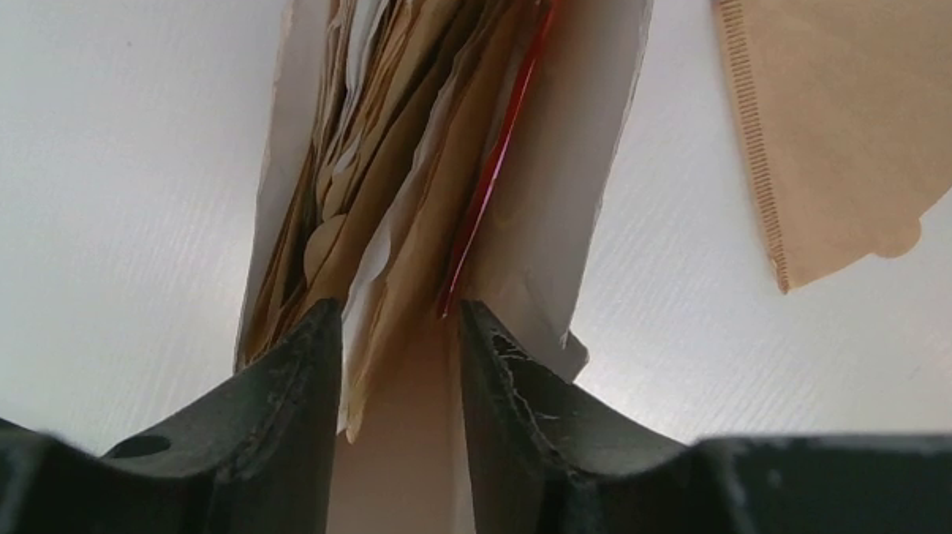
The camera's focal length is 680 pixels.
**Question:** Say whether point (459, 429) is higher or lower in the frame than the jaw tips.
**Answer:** In the frame, point (459, 429) appears lower than the jaw tips.

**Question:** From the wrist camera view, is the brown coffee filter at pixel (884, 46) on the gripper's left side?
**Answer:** no

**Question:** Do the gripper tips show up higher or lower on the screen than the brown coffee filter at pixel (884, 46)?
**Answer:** In the image, the gripper tips appear lower than the brown coffee filter at pixel (884, 46).

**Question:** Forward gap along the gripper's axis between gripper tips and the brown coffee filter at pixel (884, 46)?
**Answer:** The axial distance from the jaws to the brown coffee filter at pixel (884, 46) is 113 millimeters.

